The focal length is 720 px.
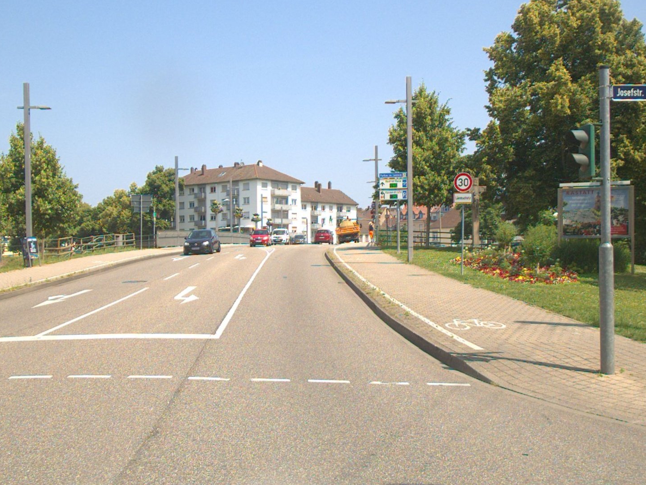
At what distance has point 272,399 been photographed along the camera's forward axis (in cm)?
749

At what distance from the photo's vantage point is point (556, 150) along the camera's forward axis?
1613 inches

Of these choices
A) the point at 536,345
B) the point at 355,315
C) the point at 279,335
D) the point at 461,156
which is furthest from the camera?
the point at 461,156

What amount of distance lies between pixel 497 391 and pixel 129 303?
11.3 meters

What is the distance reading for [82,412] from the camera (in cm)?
681

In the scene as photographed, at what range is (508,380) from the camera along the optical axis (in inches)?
341

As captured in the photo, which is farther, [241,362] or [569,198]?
[569,198]

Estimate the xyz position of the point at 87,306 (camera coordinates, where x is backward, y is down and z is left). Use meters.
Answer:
(-17.15, 1.46, 5.66)

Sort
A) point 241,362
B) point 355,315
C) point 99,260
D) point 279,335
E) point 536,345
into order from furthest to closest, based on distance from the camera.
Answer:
point 99,260 → point 355,315 → point 279,335 → point 536,345 → point 241,362

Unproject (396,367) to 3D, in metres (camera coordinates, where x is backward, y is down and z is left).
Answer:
(-9.60, 1.57, -0.97)

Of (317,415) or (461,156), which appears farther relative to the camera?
(461,156)

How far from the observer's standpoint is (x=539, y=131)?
41259 millimetres

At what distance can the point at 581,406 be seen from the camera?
7528 millimetres

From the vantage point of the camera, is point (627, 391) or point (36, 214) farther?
point (36, 214)

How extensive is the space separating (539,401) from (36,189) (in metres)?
33.9

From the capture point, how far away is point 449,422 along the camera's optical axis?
676 cm

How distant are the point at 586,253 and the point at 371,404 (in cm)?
2226

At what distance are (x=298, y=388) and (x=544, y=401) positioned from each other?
2629 millimetres

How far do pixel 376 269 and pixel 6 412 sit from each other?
21383 millimetres

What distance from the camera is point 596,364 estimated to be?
928cm

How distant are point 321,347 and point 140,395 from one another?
162 inches

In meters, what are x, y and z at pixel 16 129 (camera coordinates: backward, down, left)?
(-37.95, -5.72, 16.34)

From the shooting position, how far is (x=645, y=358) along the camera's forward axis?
9537 mm
